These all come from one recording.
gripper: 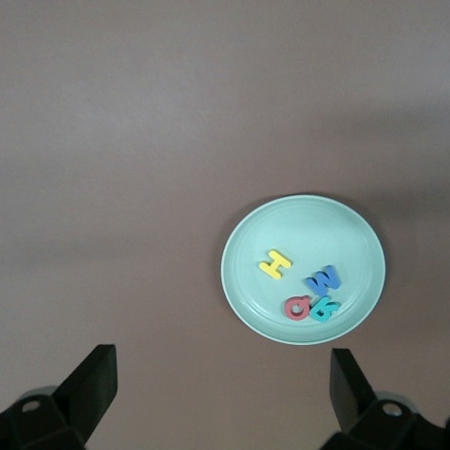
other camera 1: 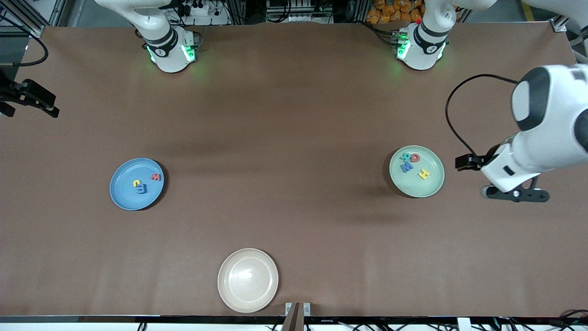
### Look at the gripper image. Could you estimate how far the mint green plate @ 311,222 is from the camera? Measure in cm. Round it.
45 cm

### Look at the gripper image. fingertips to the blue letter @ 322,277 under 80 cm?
yes

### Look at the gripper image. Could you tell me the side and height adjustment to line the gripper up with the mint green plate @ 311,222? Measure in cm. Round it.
9 cm to the right, 4 cm up

